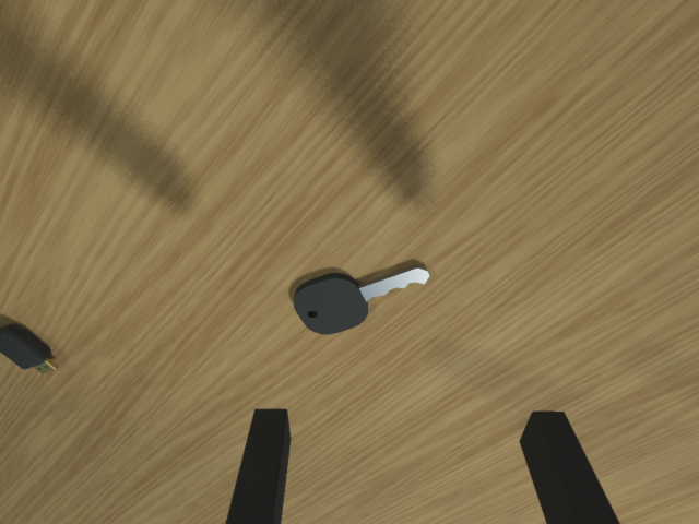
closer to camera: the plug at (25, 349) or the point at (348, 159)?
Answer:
That's the point at (348, 159).
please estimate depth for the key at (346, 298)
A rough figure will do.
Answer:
It's 170mm away.
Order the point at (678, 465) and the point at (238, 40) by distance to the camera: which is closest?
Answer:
I'd say the point at (238, 40).
